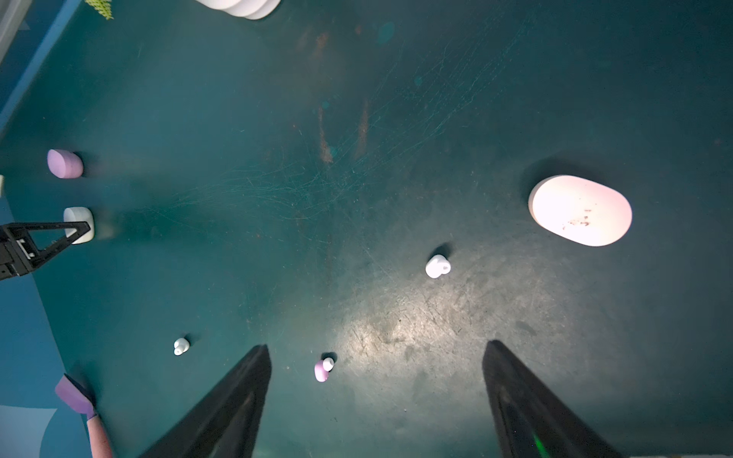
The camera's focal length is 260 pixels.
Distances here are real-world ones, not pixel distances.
What distance is there between point (x=490, y=230) and point (x=66, y=176)?
66.2 cm
From the viewpoint of this shot, is point (x=490, y=230) under 40 cm away? Yes or no?
yes
Give me the range from the camera to point (x=123, y=109).
39.3 cm
